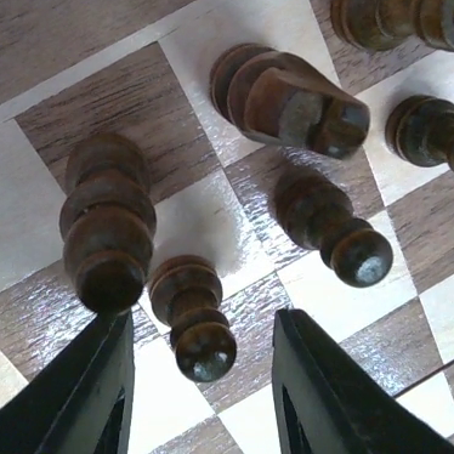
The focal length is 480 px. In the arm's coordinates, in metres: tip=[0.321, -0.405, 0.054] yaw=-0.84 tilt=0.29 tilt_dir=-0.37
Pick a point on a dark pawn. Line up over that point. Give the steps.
Dark pawn: at (188, 304)
Spot straight below the gripper: (205, 337)
Error right in the image: about -0.003 m
Error up in the image: about 0.008 m
Image right, in the arm's axes = (cos(yaw), sin(yaw)) = (cos(-0.84), sin(-0.84)) = (0.667, -0.745)
Image up, in the arm's axes = (-sin(yaw), cos(yaw)) = (0.745, 0.667)
Move = error right * image right + error up * image up = -0.003 * (0.667, -0.745) + 0.008 * (0.745, 0.667) = (0.004, 0.008) m
New position = tip + move = (0.321, -0.405) + (0.004, 0.008) = (0.325, -0.397) m
Distance to move = sqrt(0.004^2 + 0.008^2) = 0.009 m
Lined up before the move (within 0.02 m)? 0.009 < 0.02, so yes
